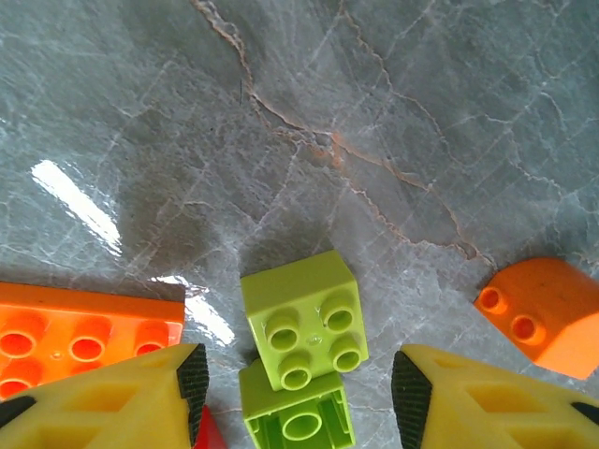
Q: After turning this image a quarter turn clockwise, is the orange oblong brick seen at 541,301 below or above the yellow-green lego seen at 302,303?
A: Below
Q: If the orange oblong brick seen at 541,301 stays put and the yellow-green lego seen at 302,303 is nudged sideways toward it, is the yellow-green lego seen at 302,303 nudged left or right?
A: Right
